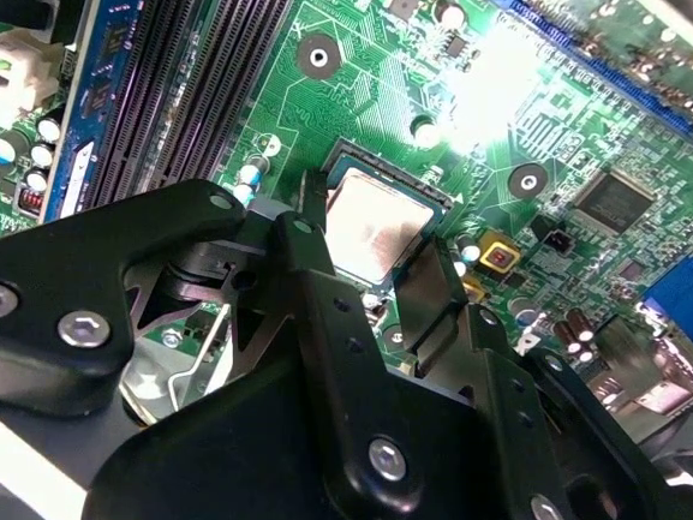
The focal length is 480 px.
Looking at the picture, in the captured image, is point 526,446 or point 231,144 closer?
point 526,446

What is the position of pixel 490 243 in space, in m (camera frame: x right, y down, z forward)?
(0.047, -0.006, 0.158)

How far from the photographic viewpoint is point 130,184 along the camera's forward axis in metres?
0.144

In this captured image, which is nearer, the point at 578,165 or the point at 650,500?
the point at 650,500

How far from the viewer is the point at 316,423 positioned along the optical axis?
0.069 m

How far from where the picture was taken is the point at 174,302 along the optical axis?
0.104 meters

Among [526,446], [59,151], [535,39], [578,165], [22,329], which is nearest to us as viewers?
[22,329]

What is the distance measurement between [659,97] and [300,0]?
0.096 meters

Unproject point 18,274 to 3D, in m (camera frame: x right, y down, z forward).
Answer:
(-0.046, 0.002, 0.065)

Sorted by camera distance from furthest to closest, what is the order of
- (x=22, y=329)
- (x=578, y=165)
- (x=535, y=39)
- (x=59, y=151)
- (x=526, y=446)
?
(x=578, y=165), (x=535, y=39), (x=59, y=151), (x=526, y=446), (x=22, y=329)

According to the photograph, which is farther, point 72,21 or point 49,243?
point 72,21

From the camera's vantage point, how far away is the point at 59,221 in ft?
0.254

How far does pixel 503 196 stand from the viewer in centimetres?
15.6

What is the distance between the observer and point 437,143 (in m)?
0.146

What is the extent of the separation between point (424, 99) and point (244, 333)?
0.084m

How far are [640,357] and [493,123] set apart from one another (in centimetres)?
9.8

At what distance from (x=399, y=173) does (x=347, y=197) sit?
18 millimetres

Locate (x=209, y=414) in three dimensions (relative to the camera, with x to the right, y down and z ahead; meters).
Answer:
(-0.019, 0.021, 0.064)

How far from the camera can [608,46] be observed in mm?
98

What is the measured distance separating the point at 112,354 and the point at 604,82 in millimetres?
142

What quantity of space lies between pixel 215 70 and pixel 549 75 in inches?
3.70

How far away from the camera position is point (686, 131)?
13.4 centimetres

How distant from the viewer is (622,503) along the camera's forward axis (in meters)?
0.095
